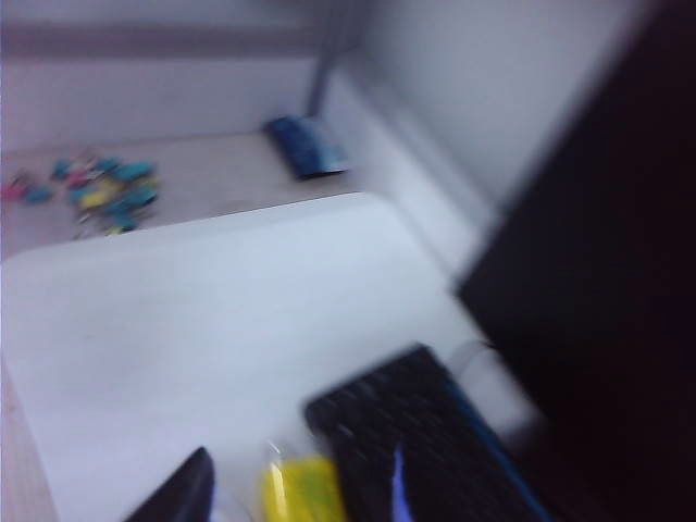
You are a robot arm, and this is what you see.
[INFO] lateral correction for the black keyboard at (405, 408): right
[INFO] forward distance from the jaw tips along the approach axis to the black keyboard: 25.5 centimeters
